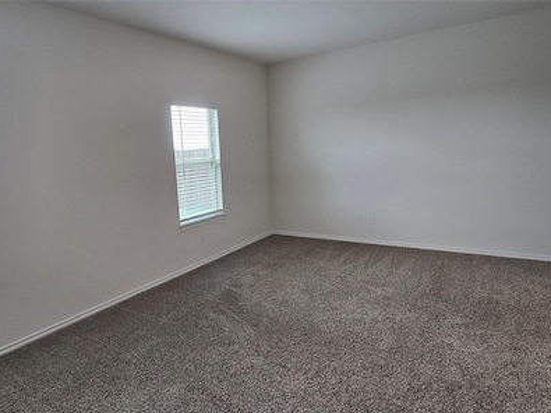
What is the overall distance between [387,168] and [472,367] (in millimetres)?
2830

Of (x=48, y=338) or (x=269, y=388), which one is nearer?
(x=269, y=388)

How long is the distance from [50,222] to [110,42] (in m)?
1.57

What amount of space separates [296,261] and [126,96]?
2532mm

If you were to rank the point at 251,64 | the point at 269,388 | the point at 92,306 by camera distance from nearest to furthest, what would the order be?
the point at 269,388 → the point at 92,306 → the point at 251,64

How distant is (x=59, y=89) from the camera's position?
2.38m

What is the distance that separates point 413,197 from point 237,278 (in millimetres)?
2404

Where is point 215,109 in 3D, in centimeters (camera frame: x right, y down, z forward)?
(-73, -115, 413)

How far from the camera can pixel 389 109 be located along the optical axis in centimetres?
458

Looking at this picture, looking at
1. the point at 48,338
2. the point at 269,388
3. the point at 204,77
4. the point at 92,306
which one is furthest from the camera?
the point at 204,77

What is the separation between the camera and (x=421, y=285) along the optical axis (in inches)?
137

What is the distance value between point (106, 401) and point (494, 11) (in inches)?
180

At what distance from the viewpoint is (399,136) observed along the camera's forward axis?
4577mm

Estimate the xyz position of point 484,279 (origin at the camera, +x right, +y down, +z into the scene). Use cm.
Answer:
(184, 66, 364)

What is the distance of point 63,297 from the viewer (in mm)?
2510

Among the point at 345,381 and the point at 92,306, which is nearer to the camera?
the point at 345,381

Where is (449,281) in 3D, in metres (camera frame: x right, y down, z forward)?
(1.54, 0.68, 3.60)

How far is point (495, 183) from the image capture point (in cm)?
428

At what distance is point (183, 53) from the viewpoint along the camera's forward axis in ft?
11.7

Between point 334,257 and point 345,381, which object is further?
point 334,257

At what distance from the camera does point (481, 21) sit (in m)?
4.04

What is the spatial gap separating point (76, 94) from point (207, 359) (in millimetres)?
2157

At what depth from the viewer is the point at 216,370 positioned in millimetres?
2083
